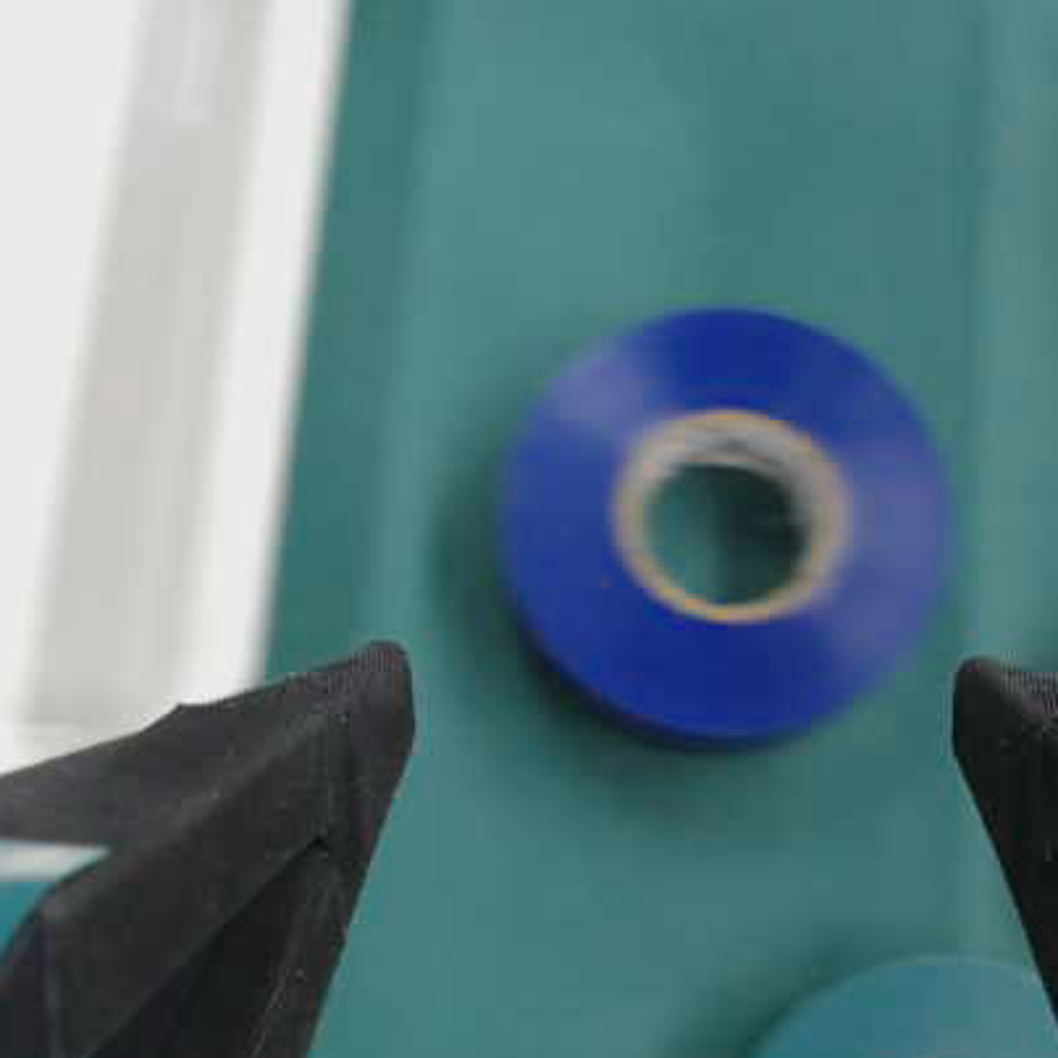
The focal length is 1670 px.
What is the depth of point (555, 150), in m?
0.31
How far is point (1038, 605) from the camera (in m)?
0.30
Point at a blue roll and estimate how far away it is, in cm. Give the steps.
Location: (757, 392)
Opposite edges: (502, 526), (949, 526)
Apparent size = 949 - 502 = 447 px
True size ≈ 7.4 cm
Depth = focal length * true size / apparent size = 1670 * 7.4 / 447 = 27.6 cm
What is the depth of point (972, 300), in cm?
31.1
